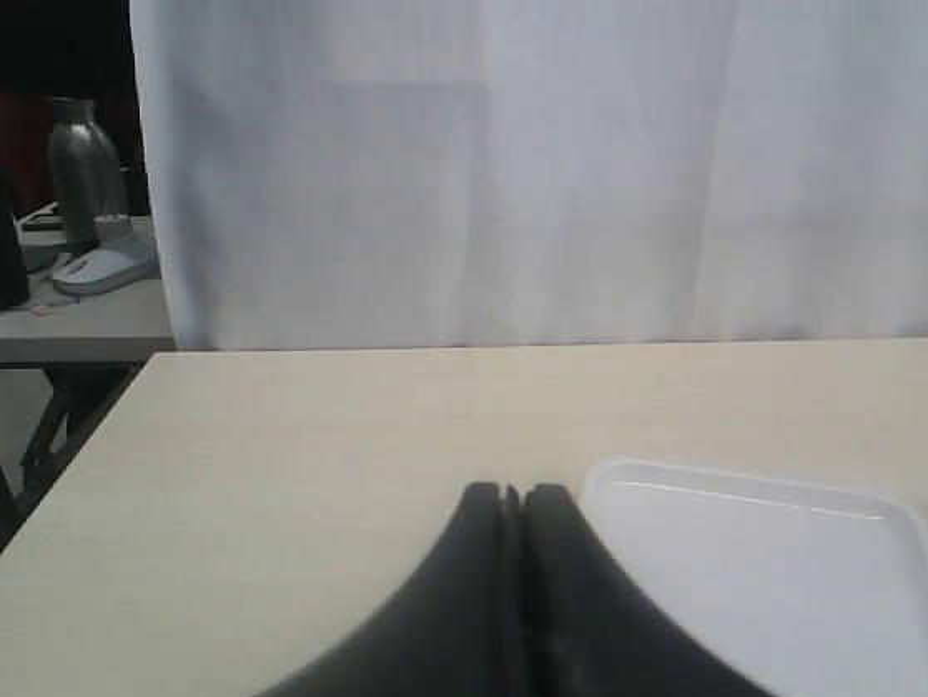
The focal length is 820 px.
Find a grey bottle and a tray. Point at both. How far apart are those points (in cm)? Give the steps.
Grey bottle: pixel (83, 157), depth: about 118.0 cm
Tray: pixel (810, 586), depth: about 44.0 cm
Gap across the image: about 88.7 cm
Depth gap = 118.0 - 44.0 = 74.0 cm
Total distance = sqrt(gap across the image^2 + depth gap^2) = sqrt(88.7^2 + 74.0^2) = 115.5 cm
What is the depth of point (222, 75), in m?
0.595
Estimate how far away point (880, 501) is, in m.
0.499
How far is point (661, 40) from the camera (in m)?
0.603
